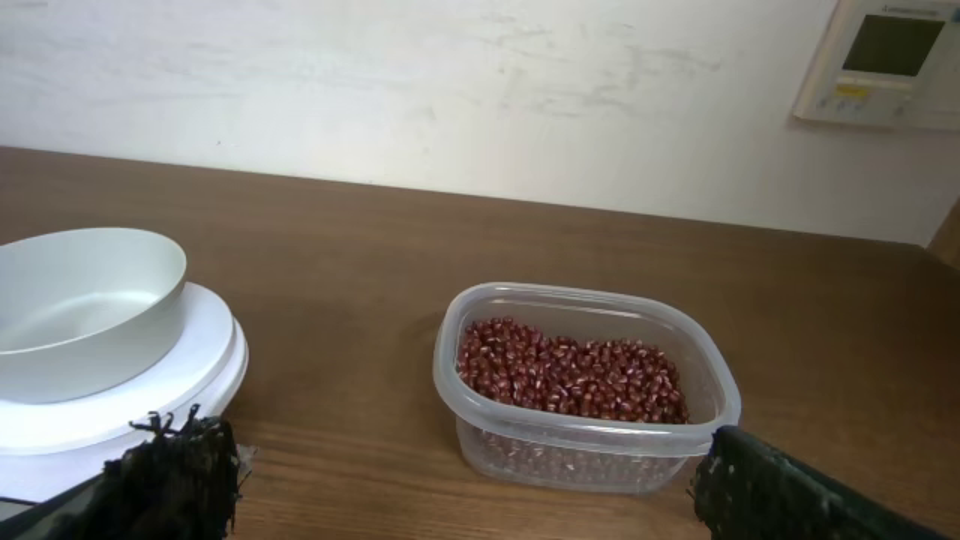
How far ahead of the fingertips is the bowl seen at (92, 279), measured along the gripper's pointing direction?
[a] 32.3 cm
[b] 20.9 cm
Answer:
[b] 20.9 cm
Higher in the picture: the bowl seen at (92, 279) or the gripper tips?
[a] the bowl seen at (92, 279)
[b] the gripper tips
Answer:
[a] the bowl seen at (92, 279)
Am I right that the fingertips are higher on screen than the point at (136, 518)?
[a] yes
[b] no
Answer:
[a] yes
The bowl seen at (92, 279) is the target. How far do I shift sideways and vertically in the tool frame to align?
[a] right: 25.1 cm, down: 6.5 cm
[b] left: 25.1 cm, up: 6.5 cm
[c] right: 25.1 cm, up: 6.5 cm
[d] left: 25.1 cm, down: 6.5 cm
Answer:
[d] left: 25.1 cm, down: 6.5 cm
